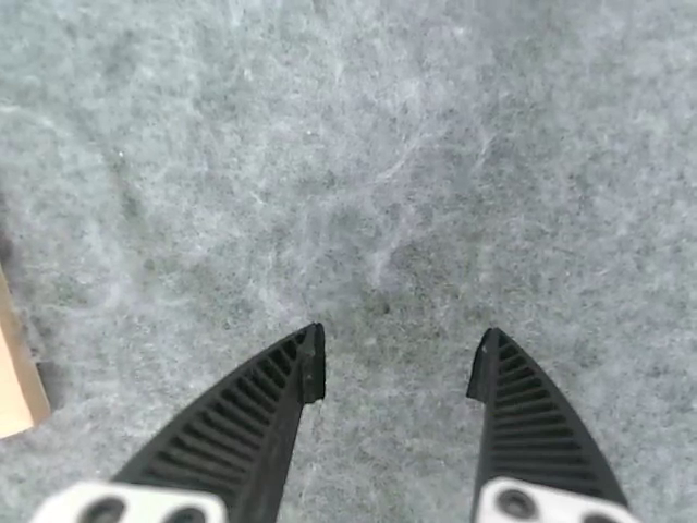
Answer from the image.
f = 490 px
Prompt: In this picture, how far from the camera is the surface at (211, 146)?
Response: 15.0 cm

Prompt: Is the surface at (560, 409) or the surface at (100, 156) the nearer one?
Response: the surface at (560, 409)

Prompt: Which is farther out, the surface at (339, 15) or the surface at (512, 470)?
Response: the surface at (339, 15)

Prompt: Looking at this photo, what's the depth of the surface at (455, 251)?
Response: 15.4 cm

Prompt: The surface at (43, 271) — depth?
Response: 14.8 cm

